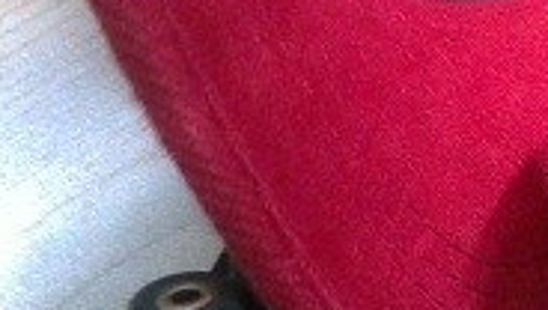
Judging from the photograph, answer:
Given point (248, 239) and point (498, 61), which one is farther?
point (498, 61)

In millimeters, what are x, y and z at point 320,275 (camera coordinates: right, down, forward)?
(6, 15, 80)

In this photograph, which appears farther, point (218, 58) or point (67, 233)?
point (67, 233)

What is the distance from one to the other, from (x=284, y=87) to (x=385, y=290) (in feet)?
0.111

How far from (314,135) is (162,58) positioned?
0.023m

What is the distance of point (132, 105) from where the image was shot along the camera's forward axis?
12.3 centimetres

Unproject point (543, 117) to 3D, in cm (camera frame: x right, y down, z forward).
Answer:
(4.8, -0.7, 11.0)

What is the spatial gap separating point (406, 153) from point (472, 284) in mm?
23

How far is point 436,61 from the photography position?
0.107m

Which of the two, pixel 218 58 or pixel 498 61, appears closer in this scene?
pixel 218 58

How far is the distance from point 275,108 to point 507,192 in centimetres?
4.0

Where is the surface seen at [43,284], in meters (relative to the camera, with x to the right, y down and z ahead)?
(-0.036, 0.021, 0.111)

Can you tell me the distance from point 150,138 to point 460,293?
2.41 inches

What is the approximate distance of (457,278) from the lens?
3.72 inches

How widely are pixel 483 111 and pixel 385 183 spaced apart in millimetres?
25

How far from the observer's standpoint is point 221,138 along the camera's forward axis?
0.261 ft

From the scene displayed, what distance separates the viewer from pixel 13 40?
0.405 ft

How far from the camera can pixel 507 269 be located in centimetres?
9.8

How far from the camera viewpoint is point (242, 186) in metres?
0.078

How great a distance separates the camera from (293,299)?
79mm

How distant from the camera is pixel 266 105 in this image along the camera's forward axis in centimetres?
10.2
